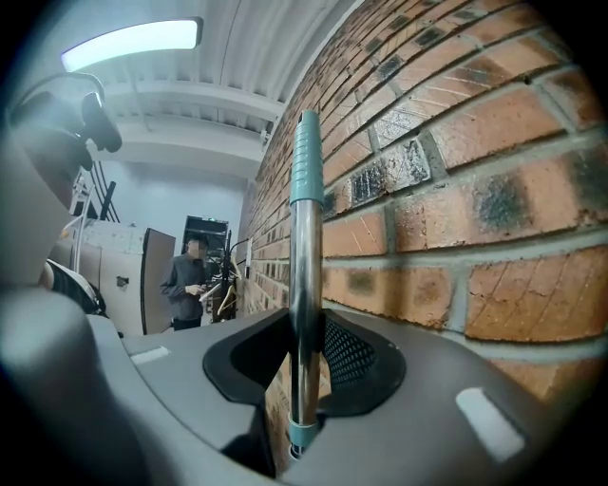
| spatial distance the surface at 351,158 to the pole seen at 305,237 | 16.0 centimeters |
| camera range to the pole seen at 305,237 | 10.1 centimeters |
| the surface at 384,255 depth value | 13.1 centimeters |
